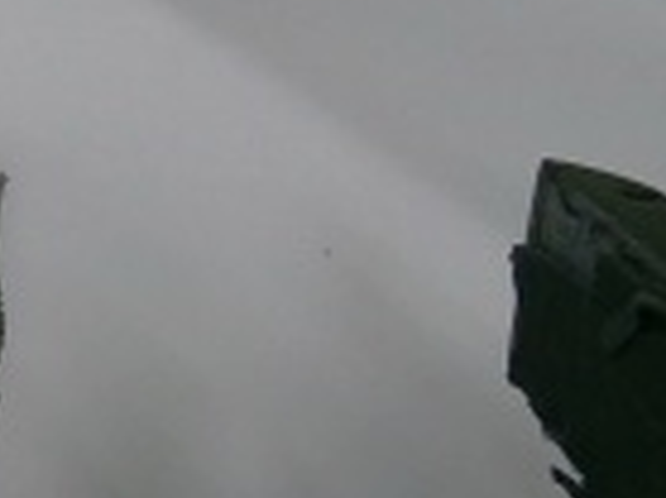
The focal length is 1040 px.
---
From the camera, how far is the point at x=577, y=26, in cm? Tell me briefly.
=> Approximately 22.9 centimetres.
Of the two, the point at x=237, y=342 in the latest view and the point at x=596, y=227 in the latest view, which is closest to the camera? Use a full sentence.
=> It looks like the point at x=596, y=227 in the latest view is nearer.
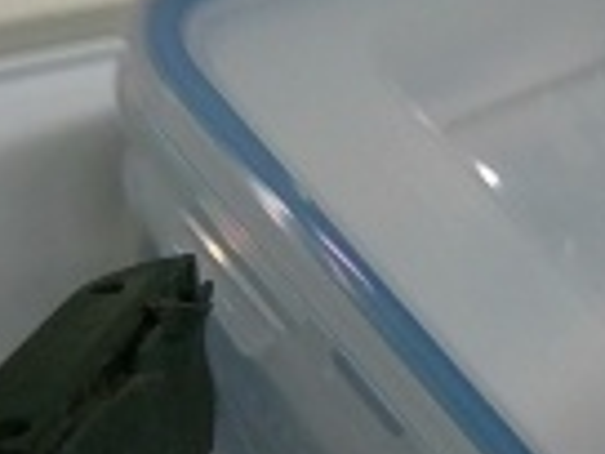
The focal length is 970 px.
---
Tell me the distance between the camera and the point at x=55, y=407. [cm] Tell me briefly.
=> Its depth is about 7.3 centimetres.
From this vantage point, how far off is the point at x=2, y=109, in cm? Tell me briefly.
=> Depth: 18.9 centimetres.
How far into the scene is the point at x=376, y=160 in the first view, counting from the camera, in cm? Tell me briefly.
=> Close to 20.4 centimetres.
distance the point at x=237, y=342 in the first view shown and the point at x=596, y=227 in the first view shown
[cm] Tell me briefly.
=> About 9.6 centimetres.
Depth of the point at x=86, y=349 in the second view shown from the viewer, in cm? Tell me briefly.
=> Approximately 8.2 centimetres.
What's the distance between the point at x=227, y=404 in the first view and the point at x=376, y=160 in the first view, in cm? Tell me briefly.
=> It's about 5.9 centimetres.
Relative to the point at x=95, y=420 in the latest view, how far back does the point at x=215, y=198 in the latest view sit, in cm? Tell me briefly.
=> Approximately 5.2 centimetres.
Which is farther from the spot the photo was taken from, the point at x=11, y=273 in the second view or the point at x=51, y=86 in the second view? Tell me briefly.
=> the point at x=51, y=86 in the second view
